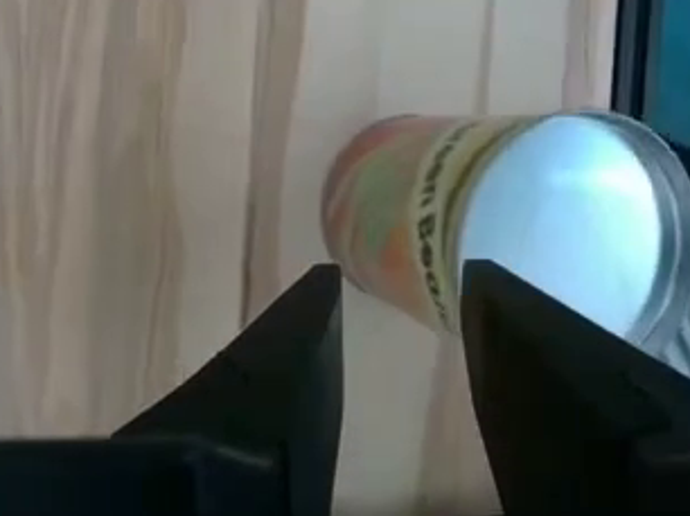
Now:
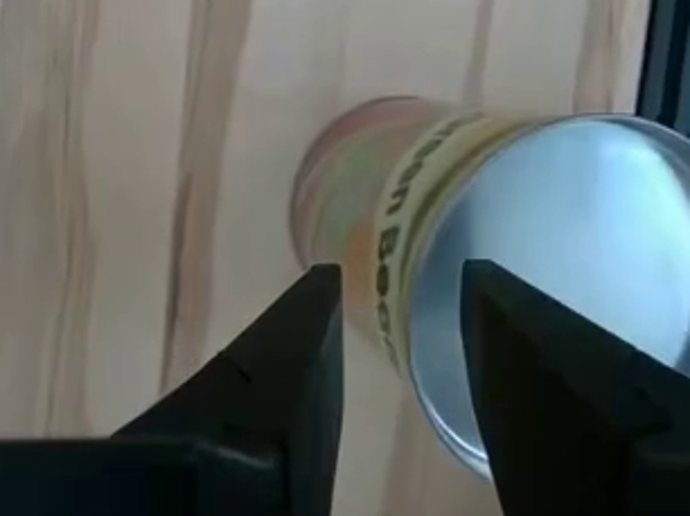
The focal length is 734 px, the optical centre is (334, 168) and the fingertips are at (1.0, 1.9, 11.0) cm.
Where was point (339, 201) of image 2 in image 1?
[369, 209]
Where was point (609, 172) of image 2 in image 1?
[587, 164]
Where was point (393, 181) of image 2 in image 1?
[421, 180]
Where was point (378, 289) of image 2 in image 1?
[423, 263]
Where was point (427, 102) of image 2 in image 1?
[432, 118]
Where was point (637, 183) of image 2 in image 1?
[609, 174]
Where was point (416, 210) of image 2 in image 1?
[445, 202]
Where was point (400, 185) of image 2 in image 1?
[427, 183]
